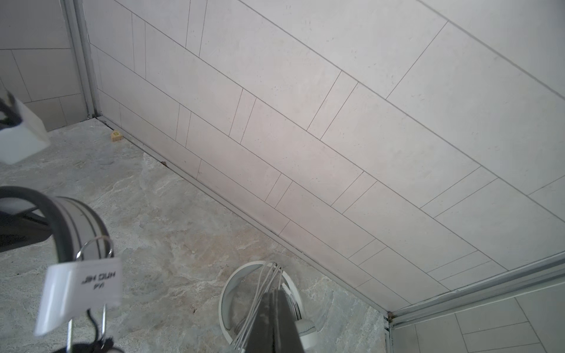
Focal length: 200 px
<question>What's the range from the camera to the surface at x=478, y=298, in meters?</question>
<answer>0.492 meters.</answer>
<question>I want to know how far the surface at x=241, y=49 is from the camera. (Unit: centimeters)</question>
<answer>43.6 centimeters.</answer>
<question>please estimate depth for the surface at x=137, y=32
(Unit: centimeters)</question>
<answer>49.2 centimeters.</answer>
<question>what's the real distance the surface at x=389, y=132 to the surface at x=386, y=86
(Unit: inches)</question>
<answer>3.2 inches.</answer>
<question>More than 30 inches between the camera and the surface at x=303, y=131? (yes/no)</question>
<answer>No.</answer>
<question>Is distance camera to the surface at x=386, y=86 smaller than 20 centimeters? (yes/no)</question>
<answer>No.</answer>
